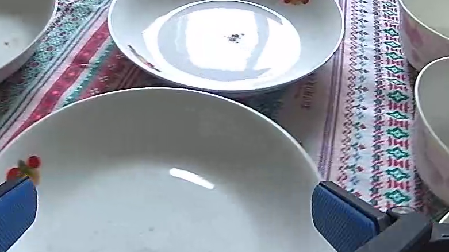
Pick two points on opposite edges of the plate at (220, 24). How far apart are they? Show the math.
True size ~ 17.8 cm
Edge pixels: (111, 5), (340, 42)
Apparent size = sqrt((340 - 111)**2 + (42 - 5)**2) = 232 px
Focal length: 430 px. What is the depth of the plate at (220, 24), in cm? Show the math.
Depth = focal length * true size / apparent size = 430 * 17.8 / 232 = 33.0 cm
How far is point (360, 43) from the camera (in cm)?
33.5
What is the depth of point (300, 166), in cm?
20.9
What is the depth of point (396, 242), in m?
0.07
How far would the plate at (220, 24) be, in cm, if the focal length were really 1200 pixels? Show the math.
Depth = focal length * true size / apparent size = 1200 * 17.8 / 232 = 92.1 cm
